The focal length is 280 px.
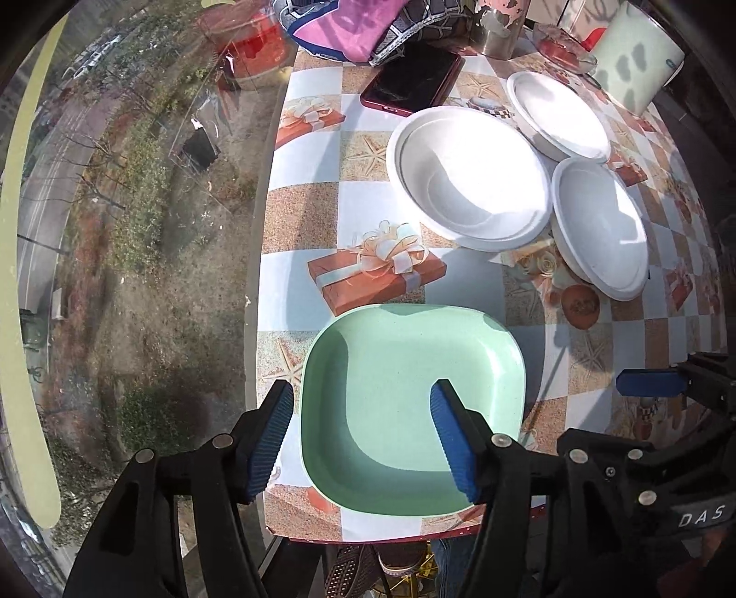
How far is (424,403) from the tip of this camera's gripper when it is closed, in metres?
0.09

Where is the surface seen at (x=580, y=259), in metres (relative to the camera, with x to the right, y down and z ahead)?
(0.178, -0.043, 0.175)

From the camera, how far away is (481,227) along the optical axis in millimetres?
213

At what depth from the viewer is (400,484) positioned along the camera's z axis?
193 millimetres

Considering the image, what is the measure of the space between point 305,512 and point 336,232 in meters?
0.24

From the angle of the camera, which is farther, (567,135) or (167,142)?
(167,142)

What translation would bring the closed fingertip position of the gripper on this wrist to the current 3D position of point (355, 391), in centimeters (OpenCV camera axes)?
(-0.4, 2.4, 7.7)

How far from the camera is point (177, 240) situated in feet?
3.18

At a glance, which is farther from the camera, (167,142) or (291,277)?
(167,142)

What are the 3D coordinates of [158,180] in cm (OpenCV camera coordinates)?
(-103.7, -67.6, 104.4)

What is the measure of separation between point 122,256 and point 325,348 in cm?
141.6

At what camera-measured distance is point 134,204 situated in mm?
1031

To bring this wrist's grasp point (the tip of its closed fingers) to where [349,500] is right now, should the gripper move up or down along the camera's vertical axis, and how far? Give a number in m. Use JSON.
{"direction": "down", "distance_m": 0.105}

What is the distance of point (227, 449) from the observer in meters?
0.07

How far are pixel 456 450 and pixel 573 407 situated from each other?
0.21m

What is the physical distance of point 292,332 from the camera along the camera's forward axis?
22.0cm

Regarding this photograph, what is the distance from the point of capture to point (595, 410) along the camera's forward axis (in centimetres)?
19.6

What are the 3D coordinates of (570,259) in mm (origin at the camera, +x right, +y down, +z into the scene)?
(186, -48, 199)

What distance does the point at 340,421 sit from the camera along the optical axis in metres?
0.20

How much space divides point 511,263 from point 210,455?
246mm

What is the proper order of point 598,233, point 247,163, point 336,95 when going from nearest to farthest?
point 598,233, point 336,95, point 247,163

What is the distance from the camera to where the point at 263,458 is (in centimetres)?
7.5

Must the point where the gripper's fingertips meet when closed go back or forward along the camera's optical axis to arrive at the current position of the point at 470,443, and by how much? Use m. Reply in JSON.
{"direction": "back", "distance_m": 0.058}

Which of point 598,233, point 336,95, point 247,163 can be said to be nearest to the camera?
point 598,233

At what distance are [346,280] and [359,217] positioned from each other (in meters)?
0.06

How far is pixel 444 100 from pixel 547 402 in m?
0.33

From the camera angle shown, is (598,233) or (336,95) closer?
(598,233)
